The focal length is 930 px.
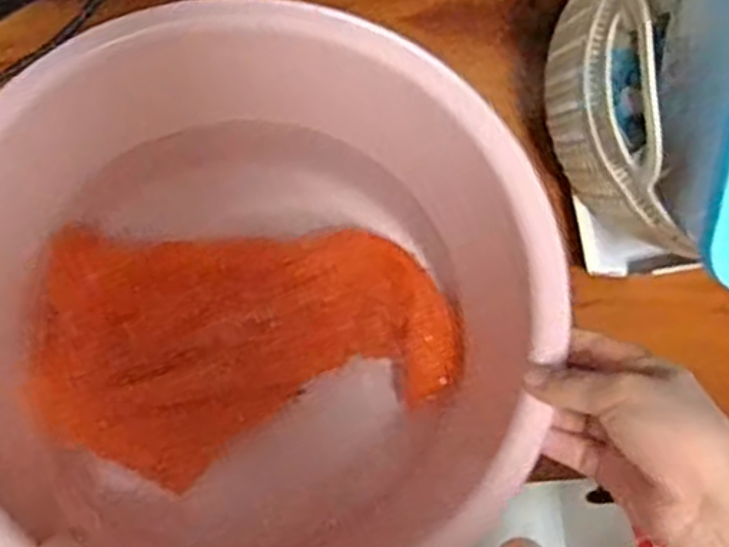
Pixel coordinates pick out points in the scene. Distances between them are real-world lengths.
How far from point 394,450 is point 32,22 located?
1.372 ft

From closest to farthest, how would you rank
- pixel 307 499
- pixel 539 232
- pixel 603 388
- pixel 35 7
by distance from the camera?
pixel 603 388, pixel 539 232, pixel 307 499, pixel 35 7

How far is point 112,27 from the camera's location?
53.6 cm

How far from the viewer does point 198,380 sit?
569mm

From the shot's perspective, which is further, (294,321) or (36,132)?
(294,321)

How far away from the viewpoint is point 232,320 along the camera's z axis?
1.890ft

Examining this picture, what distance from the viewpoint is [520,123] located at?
26.94 inches

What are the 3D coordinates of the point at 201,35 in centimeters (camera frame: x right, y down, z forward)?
(-9.5, -13.8, 54.0)

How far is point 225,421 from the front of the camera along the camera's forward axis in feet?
1.88

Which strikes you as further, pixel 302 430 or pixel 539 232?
pixel 302 430

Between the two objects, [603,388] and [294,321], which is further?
[294,321]

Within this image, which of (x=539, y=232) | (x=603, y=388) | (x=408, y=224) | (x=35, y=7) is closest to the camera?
(x=603, y=388)

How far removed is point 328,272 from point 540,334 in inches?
6.02

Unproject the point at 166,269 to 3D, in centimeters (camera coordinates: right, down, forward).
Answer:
(-12.0, -0.2, 56.1)

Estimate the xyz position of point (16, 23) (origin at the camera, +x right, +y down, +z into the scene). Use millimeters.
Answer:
(-262, -188, 691)

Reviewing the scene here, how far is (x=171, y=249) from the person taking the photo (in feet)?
1.85

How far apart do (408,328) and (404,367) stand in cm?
2.5

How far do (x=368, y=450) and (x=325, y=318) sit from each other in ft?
0.28

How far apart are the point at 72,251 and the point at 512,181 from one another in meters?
0.25

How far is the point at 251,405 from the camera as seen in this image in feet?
1.91

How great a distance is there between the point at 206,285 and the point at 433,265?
0.502ft

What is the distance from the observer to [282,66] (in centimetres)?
55.7

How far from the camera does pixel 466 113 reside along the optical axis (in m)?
0.53
